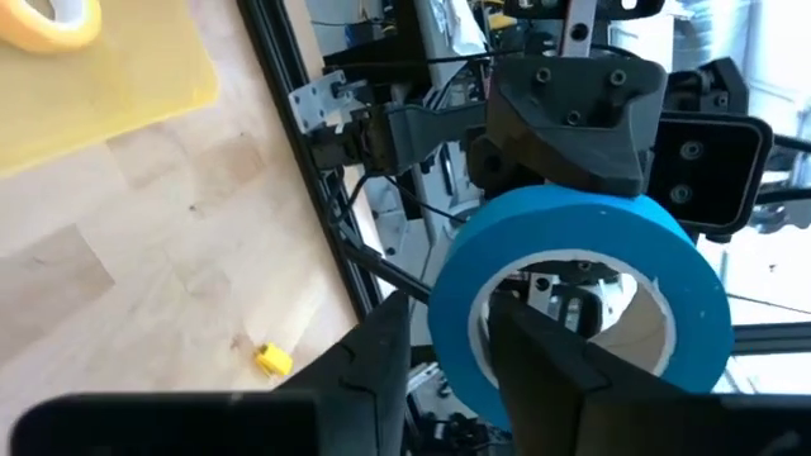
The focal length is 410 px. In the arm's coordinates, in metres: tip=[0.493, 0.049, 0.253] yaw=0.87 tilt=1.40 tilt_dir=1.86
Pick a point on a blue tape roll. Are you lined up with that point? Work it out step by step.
Blue tape roll: pixel (545, 217)
Going straight down, the gripper lands at: (446, 304)
Error right in the picture ≈ -0.017 m (measured parallel to the ground, though from here the point appears right of the landing spot)
Error up in the picture ≈ 0.011 m
Picture right, in the arm's axes = (cos(yaw), sin(yaw)) = (cos(0.87), sin(0.87)) = (0.645, 0.764)
Picture up, in the arm's axes = (-sin(yaw), cos(yaw)) = (-0.764, 0.645)
Move = error right × picture right + error up × picture up = -0.017 × (0.645, 0.764) + 0.011 × (-0.764, 0.645) = (-0.019, -0.006) m
Target = tip + move = (0.493, 0.049) + (-0.019, -0.006) = (0.474, 0.043) m
Length of the move = √((-0.019)² + (-0.006)²) = 0.01992 m
Lined up (within 0.02 m)? 0.01992 < 0.02, so yes
